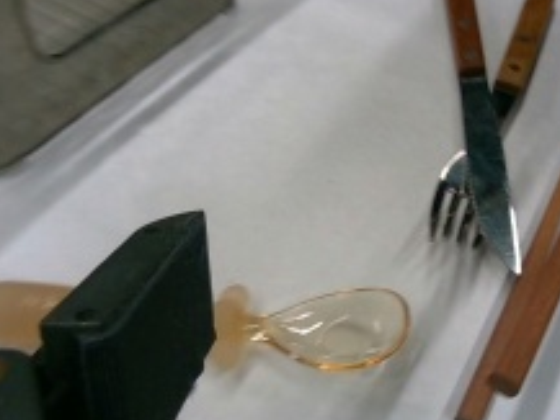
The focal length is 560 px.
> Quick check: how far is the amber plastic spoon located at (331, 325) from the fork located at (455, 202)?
The amber plastic spoon located at (331, 325) and the fork located at (455, 202) sit about 71 mm from each other.
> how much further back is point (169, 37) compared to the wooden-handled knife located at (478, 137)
Measured from the camera, point (169, 37) sits behind the wooden-handled knife located at (478, 137) by 39 mm.
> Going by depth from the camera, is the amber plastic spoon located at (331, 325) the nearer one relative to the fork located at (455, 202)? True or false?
true
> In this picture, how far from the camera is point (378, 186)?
The range from the camera to point (378, 186) is 216 mm.
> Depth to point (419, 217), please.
In this image, the depth of point (419, 217) is roughly 207 mm.
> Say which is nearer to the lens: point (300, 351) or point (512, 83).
In the depth comparison of point (300, 351) and point (512, 83), the closer one is point (300, 351).
